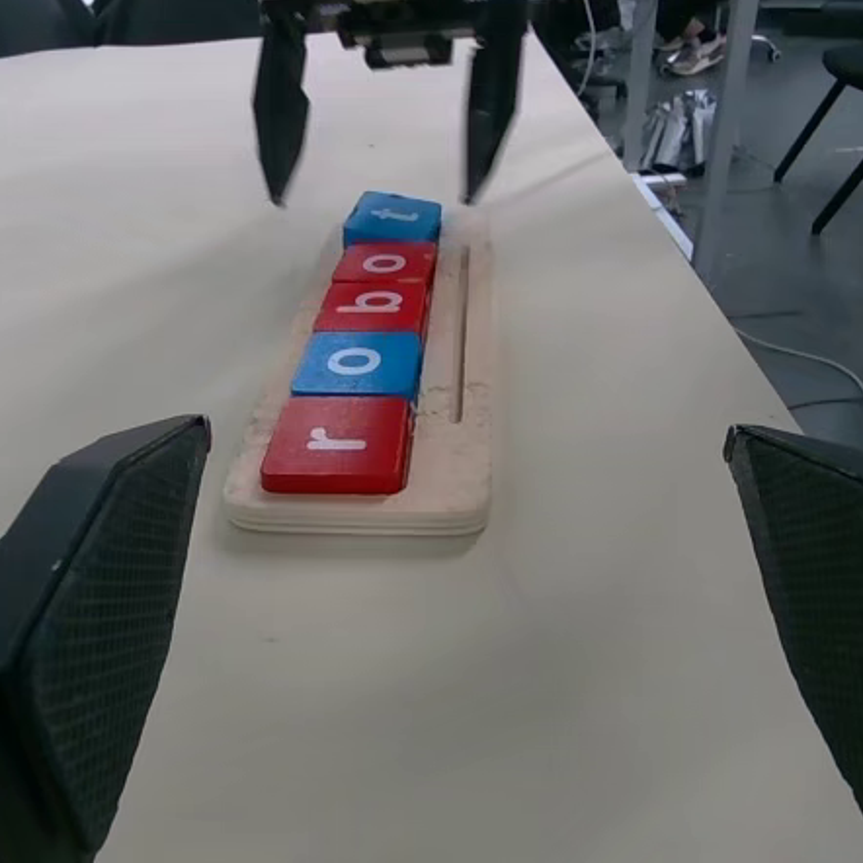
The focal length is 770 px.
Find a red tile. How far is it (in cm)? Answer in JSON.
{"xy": [332, 444], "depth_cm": 17.7}
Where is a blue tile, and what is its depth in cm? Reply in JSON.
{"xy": [342, 364], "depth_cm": 20.5}
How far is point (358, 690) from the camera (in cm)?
13.6
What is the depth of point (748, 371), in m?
0.213
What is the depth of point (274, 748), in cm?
12.5
